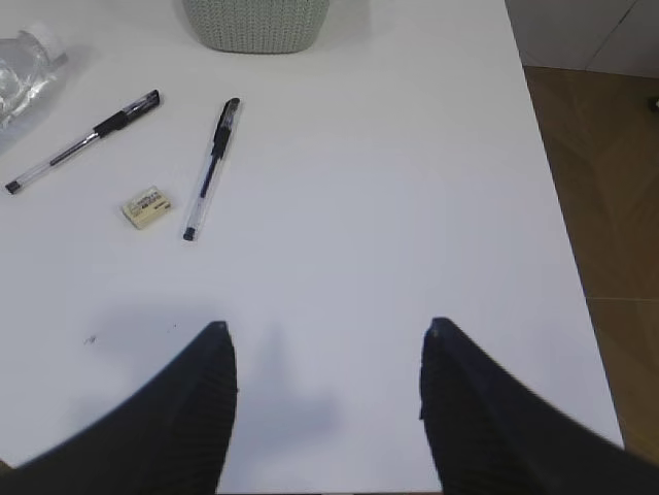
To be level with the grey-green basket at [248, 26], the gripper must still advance 41.3 cm.
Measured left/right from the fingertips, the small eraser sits 13.6 cm left.
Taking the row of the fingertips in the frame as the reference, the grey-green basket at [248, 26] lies above it.
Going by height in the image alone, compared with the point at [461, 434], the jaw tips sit higher.
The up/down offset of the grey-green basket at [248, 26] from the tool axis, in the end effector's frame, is 4.8 cm up.
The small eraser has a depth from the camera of 40.5 cm.
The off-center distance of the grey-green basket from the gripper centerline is 6.5 cm left.
